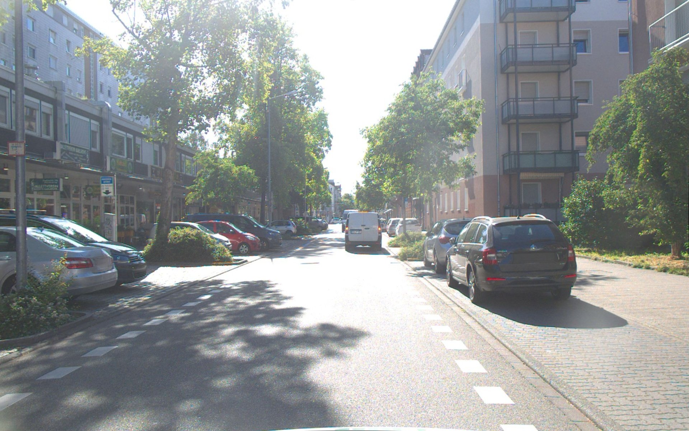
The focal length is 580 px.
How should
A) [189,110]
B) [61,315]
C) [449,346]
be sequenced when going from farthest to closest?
[189,110], [61,315], [449,346]

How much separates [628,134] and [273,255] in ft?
53.4

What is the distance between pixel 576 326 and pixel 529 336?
95cm

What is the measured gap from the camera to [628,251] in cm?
1869

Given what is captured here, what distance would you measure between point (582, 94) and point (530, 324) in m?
29.1

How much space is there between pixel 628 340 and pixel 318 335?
3.86 metres

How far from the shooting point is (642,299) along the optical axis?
32.6 ft

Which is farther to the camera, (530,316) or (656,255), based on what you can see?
(656,255)

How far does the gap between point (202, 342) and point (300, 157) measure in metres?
47.1

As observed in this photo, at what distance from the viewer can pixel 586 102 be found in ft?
111

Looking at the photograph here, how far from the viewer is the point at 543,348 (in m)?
6.95

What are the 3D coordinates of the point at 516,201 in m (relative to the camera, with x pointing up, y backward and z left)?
(0.59, -33.56, -9.62)

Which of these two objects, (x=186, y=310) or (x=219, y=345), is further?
(x=186, y=310)

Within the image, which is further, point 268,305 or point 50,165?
point 50,165

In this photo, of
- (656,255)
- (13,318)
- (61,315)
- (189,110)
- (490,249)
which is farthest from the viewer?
(189,110)

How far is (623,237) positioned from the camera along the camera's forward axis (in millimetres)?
21715

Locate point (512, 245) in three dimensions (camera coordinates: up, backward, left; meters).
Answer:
(-0.53, -9.57, -2.68)

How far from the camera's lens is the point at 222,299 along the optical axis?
11.8 meters

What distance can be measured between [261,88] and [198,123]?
10.7ft

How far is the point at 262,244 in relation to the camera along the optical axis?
93.9ft

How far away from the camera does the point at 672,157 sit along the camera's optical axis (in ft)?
46.4

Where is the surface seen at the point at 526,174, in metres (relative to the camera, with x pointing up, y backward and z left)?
(1.99, -32.59, -9.90)

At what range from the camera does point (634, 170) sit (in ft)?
52.5
